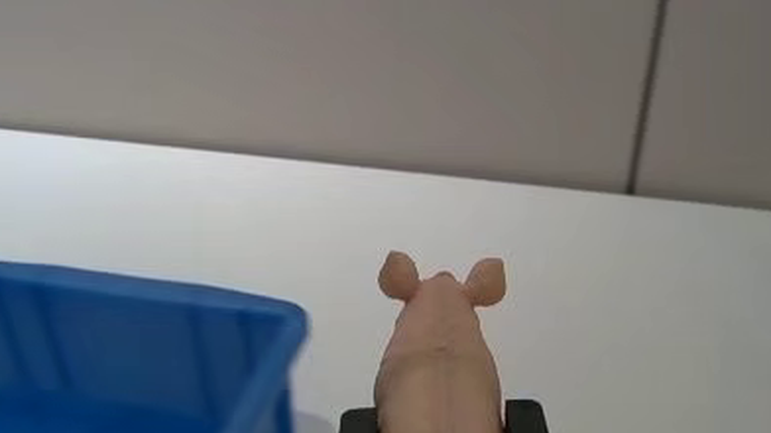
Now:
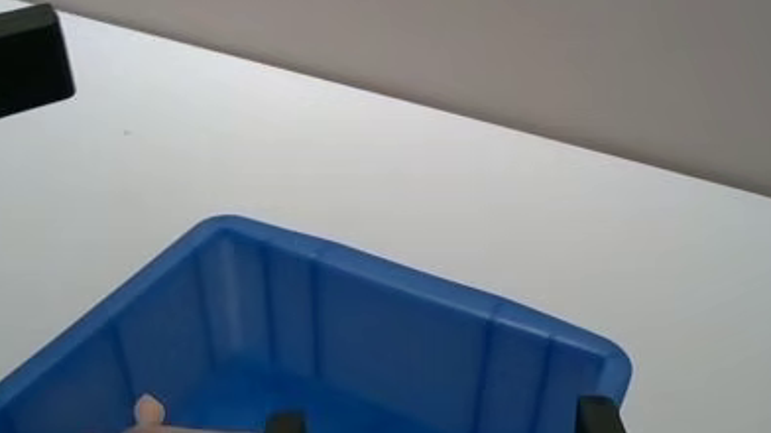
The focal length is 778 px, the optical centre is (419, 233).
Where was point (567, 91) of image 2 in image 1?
[302, 115]
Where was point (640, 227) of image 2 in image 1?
[372, 221]
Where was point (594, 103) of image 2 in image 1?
[328, 122]
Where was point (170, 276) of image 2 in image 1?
out of view
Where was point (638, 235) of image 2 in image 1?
[370, 227]
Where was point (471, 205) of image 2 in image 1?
[220, 226]
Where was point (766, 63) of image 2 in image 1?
[455, 67]
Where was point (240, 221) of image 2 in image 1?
out of view
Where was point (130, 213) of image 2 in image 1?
out of view
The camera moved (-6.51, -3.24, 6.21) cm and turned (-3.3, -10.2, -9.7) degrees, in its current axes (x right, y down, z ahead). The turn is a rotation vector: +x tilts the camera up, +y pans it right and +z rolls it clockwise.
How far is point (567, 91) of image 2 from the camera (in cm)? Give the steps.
Match in image 1: (302, 115)
Lens distortion: small
With the camera's turn undone = (302, 115) rotated by (3.3, 10.2, 9.7) degrees = (466, 64)
Parallax in x = 466 − 567 = -101 px
Pixels from centre = 466 − 419 = 47 px
Depth = (focal length × move right − pixels from centre × move ahead) / parallax = (778 × (-6.51) − 47 × 6.21) / (-101) = (-5064.78 − 291.87) / (-101) = -5356.65 / (-101) = 53.0 cm
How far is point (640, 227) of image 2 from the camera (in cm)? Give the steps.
Match in image 1: (372, 221)
Lens distortion: small
With the camera's turn undone = (372, 221) rotated by (3.3, 10.2, 9.7) degrees = (517, 180)
Parallax in x = 517 − 640 = -123 px
Pixels from centre = 517 − 419 = 98 px
Depth = (focal length × move right − pixels from centre × move ahead) / parallax = (778 × (-6.51) − 98 × 6.21) / (-123) = (-5064.78 − 608.58) / (-123) = -5673.36 / (-123) = 46.1 cm
